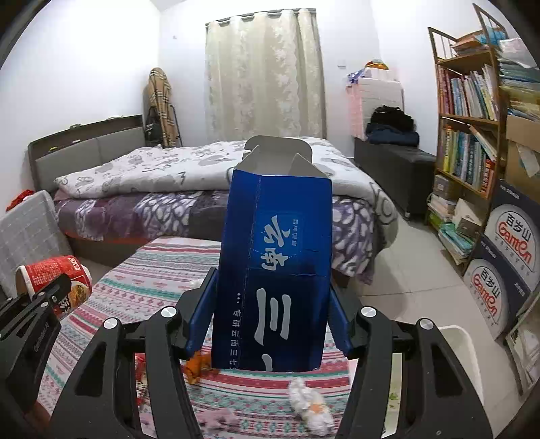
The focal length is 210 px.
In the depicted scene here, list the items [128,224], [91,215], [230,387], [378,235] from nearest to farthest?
1. [230,387]
2. [378,235]
3. [128,224]
4. [91,215]

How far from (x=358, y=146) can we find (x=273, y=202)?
2.355 metres

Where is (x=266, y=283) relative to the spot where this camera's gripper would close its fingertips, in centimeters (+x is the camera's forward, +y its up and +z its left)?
(-3.4, 0.7, 0.3)

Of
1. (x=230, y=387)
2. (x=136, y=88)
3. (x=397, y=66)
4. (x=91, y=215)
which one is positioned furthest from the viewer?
(x=136, y=88)

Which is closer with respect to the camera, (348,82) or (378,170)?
(378,170)

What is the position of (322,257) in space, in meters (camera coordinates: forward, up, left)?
(0.098, -0.018, -0.025)

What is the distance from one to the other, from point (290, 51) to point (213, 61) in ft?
3.252

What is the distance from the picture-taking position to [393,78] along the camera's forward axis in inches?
58.21

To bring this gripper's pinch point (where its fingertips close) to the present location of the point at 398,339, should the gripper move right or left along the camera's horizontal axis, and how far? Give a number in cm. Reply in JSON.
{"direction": "right", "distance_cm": 4.8}

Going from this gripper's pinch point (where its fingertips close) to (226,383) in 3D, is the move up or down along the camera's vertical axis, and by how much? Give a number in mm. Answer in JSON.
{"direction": "down", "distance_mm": 199}

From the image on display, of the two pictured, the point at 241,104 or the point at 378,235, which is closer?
the point at 378,235

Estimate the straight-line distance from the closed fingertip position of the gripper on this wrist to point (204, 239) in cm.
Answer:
50.8

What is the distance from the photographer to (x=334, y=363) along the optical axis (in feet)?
0.806

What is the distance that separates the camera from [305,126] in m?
2.305

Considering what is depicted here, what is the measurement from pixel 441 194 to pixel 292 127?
1.919 meters

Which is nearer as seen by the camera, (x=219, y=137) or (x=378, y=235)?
(x=378, y=235)

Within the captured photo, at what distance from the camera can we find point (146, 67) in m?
1.859

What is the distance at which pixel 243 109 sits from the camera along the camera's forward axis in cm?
232.1

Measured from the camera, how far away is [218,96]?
7.432 ft

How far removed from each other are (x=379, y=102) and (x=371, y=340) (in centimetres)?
216.2

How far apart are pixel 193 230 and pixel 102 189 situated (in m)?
0.684

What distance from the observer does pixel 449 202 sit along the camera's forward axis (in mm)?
791

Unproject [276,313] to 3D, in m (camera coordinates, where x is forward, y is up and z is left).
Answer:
(0.091, -0.043, -0.003)

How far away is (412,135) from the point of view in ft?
4.574

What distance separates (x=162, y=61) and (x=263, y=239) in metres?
3.438

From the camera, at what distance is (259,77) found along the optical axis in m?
2.110

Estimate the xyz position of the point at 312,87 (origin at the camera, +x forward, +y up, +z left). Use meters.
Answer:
(2.046, 1.557, -0.495)
